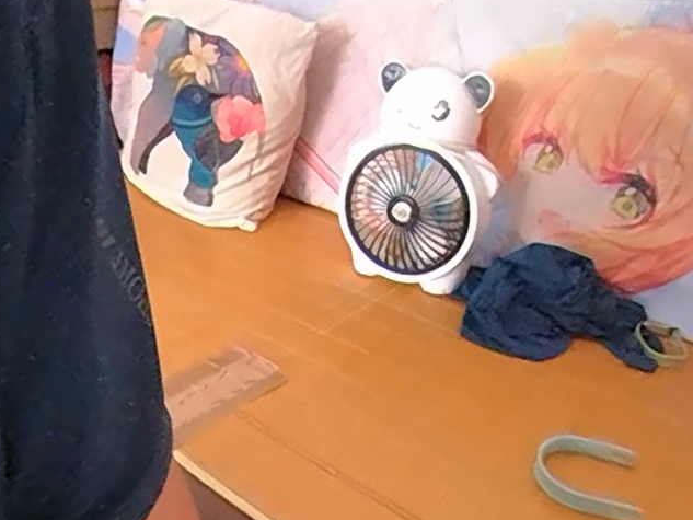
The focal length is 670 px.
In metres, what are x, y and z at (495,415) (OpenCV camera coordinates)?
(0.160, 0.166, 0.716)

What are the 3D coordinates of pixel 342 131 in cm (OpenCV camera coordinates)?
(-0.7, -21.8, 114.0)

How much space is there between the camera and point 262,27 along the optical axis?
1093mm

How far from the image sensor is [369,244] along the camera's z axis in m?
1.015

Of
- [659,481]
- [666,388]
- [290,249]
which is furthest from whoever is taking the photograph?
[290,249]

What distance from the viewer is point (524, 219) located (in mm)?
991

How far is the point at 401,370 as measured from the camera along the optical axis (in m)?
0.792

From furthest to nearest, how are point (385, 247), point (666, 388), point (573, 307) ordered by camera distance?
point (385, 247), point (573, 307), point (666, 388)

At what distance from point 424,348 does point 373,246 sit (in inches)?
8.74

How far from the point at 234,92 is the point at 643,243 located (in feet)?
2.170

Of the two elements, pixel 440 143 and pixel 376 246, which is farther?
pixel 376 246

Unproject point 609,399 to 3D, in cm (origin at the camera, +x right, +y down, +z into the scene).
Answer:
(30.1, 15.9, 76.1)

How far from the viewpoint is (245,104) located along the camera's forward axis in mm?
1090

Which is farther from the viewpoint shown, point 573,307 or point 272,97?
point 272,97

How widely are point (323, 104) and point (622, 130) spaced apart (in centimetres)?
49.8

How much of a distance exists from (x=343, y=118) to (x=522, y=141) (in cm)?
32.7

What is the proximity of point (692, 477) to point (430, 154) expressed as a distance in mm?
491

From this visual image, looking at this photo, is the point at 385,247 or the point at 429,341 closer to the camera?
the point at 429,341

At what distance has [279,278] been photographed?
1009 mm

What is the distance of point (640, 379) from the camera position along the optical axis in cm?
79.1

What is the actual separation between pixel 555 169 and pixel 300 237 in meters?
0.444

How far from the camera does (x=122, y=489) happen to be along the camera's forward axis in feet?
0.951

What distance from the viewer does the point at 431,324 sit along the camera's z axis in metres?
0.899
